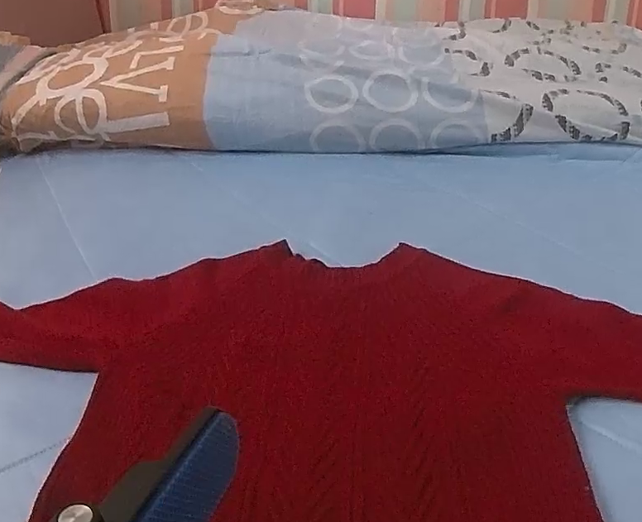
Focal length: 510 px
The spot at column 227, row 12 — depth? 141.1 centimeters
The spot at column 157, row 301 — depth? 53.9 centimeters
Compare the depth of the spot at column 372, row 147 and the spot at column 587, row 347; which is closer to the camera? The spot at column 587, row 347
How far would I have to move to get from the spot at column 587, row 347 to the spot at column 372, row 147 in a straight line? 53.1 centimeters
